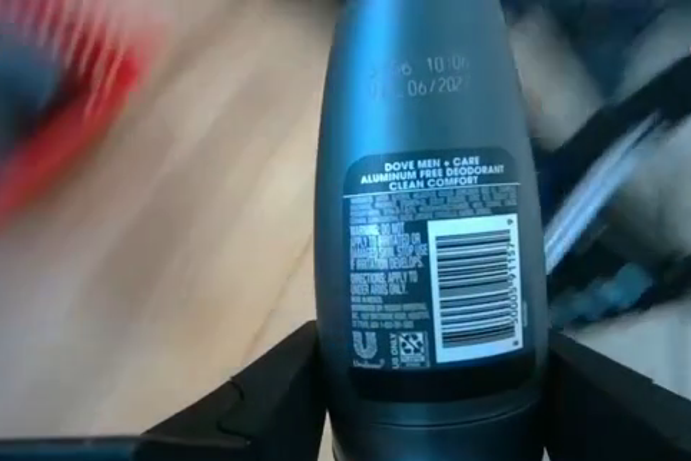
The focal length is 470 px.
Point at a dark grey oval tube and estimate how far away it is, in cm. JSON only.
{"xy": [429, 267], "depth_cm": 7.7}
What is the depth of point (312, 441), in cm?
8.9
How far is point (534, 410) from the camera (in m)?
0.086
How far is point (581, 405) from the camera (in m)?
0.079
